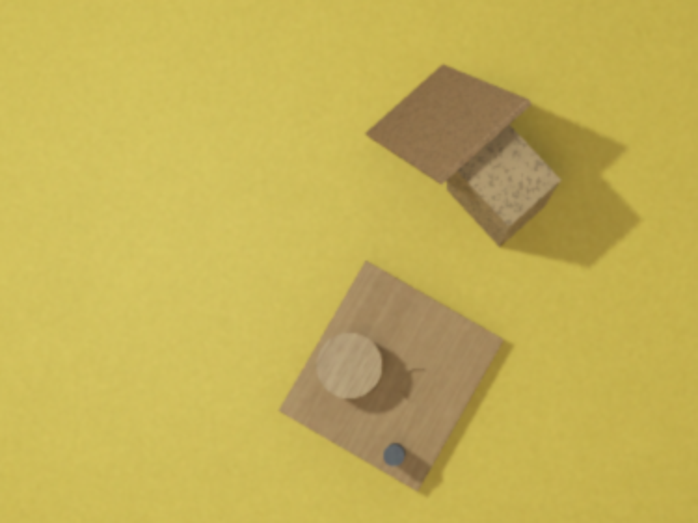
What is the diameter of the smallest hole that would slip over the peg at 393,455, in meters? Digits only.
0.013
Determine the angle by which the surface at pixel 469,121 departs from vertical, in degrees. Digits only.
30
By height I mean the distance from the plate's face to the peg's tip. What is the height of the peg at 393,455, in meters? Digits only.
0.039
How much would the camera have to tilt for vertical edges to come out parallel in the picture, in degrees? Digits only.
83
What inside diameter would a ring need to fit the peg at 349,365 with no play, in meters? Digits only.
0.041
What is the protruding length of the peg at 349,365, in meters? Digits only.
0.039
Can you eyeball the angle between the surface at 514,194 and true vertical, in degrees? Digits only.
90
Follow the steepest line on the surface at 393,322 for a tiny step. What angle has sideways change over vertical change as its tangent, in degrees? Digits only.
90
